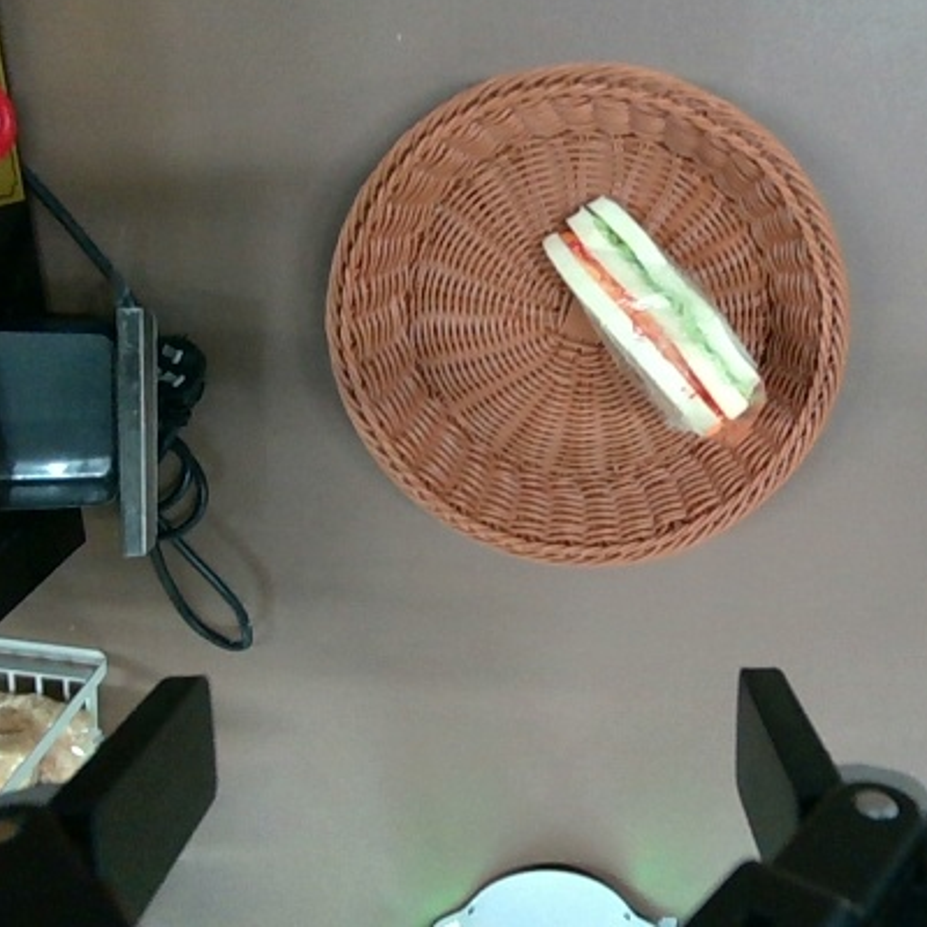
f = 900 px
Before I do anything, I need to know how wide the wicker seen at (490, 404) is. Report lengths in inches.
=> 11.4 in
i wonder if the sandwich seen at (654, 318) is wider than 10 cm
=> no
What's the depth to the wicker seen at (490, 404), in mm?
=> 564 mm
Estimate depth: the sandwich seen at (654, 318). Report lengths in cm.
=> 46.3 cm
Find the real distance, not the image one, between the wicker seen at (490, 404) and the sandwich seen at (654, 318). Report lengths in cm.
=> 14.7 cm
